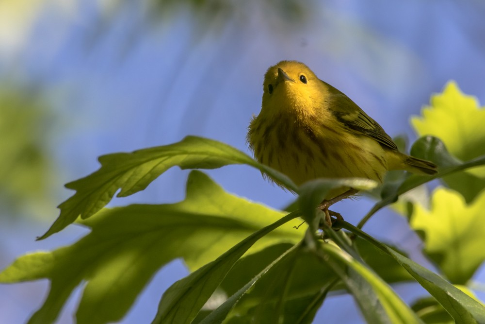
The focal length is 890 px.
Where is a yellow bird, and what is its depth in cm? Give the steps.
Pixel: (320, 133)
Edge pixels: (262, 101), (434, 173)
Span in the image = sqrt((434 - 262)^2 + (173 - 101)^2) = 186 px
True span: about 10.0 cm
Depth = focal length * true span / span in the image = 890 * 10.0 / 186 = 47.8 cm
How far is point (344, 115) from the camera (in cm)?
49.9
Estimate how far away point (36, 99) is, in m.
0.673
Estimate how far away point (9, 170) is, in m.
0.672
